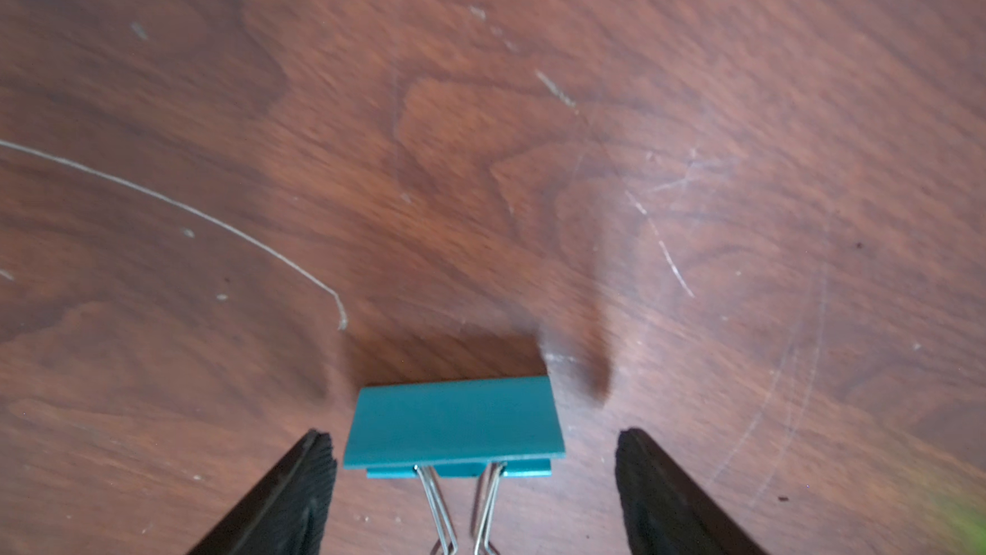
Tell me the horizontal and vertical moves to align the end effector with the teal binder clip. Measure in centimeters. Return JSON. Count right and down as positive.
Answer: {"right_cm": -0.5, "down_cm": -1.0}
